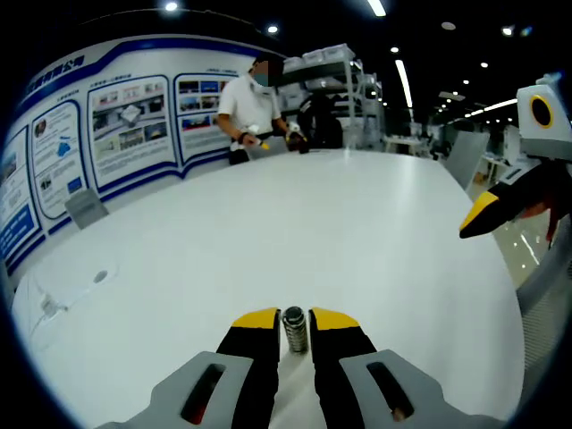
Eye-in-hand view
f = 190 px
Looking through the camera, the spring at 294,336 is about 0.112 meters away.
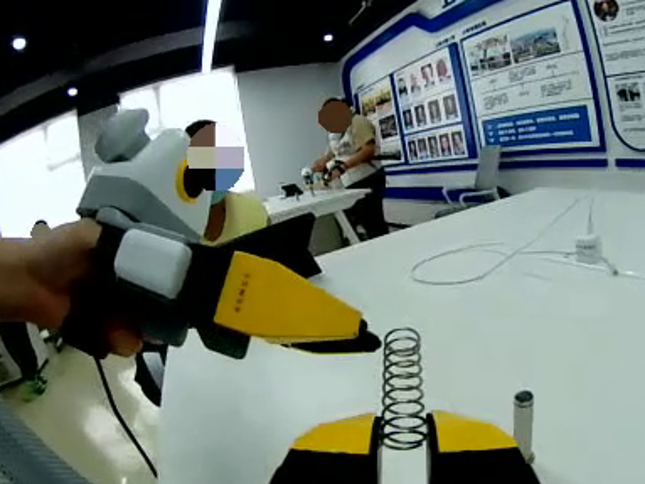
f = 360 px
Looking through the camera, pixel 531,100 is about 2.051 meters away.
